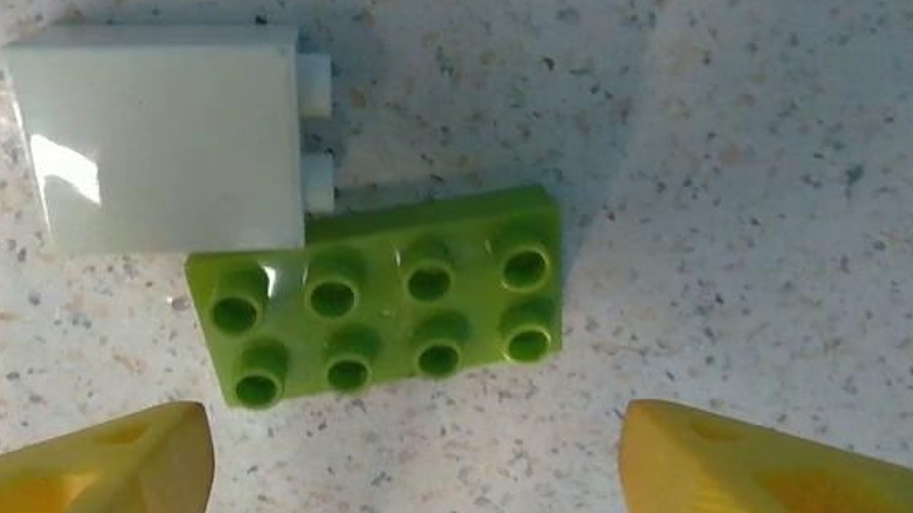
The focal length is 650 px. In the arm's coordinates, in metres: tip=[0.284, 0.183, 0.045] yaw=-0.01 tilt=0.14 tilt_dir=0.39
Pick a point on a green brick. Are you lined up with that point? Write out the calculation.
Green brick: at (387, 320)
Spot straight below the gripper: (397, 334)
Offset right in the image ≈ -0.002 m
Offset up in the image ≈ 0.003 m
Image right, in the arm's axes = (cos(yaw), sin(yaw)) = (cos(-0.01), sin(-0.01)) = (1.000, -0.010)
Image up, in the arm's axes = (-sin(yaw), cos(yaw)) = (0.010, 1.000)
Move = offset right × image right + offset up × image up = -0.002 × (1.000, -0.010) + 0.003 × (0.010, 1.000) = (-0.002, 0.003) m
New position = tip + move = (0.284, 0.183) + (-0.002, 0.003) = (0.282, 0.186) m
Length of the move = √((-0.002)² + 0.003²) = 0.004 m
Lined up (within 0.02 m)? 0.004 < 0.02, so yes
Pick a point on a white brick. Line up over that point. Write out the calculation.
White brick: at (156, 138)
Spot straight below the gripper: (397, 334)
Offset right in the image ≈ -0.033 m
Offset up in the image ≈ 0.041 m
Image right, in the arm's axes = (cos(yaw), sin(yaw)) = (cos(-0.01), sin(-0.01)) = (1.000, -0.010)
Image up, in the arm's axes = (-sin(yaw), cos(yaw)) = (0.010, 1.000)
Move = offset right × image right + offset up × image up = -0.033 × (1.000, -0.010) + 0.041 × (0.010, 1.000) = (-0.033, 0.041) m
New position = tip + move = (0.284, 0.183) + (-0.033, 0.041) = (0.251, 0.224) m
Length of the move = √((-0.033)² + 0.041²) = 0.053 m
Lined up already (within 0.02 m)? 0.053 ≥ 0.02, so no
